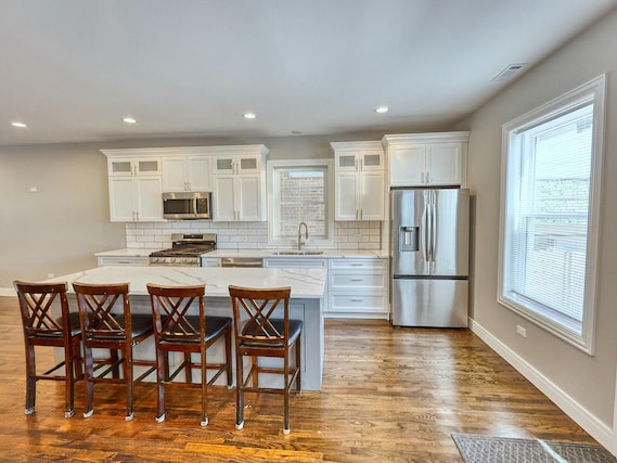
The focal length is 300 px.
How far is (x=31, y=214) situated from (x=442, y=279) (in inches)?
258

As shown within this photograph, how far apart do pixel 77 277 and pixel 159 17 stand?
7.42 feet

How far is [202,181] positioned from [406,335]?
11.6ft

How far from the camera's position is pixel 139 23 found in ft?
6.15

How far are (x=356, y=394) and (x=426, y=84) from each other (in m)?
2.80

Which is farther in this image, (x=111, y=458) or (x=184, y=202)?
(x=184, y=202)

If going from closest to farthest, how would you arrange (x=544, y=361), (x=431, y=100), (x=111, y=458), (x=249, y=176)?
1. (x=111, y=458)
2. (x=544, y=361)
3. (x=431, y=100)
4. (x=249, y=176)

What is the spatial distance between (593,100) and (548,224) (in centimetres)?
98

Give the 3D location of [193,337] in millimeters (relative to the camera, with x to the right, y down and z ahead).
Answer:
(-785, 727, 2080)

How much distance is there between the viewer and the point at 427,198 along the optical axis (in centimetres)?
368

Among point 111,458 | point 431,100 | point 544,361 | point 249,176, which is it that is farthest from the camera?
point 249,176

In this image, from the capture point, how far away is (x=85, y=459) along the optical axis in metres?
1.82

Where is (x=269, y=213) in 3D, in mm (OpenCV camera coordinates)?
(-611, -291, 4776)

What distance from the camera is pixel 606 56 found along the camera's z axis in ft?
5.98

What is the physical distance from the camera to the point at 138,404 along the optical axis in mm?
2321

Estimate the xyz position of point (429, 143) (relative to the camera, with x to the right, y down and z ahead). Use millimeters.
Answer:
(1578, -1140, 3914)

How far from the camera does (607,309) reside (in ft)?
6.00

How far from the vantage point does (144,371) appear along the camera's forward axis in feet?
8.67

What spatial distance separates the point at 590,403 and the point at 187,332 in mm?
2769

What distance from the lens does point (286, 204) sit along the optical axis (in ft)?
15.8

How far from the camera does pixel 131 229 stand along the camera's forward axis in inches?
198

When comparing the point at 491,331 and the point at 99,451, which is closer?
the point at 99,451

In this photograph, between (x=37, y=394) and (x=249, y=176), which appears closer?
(x=37, y=394)
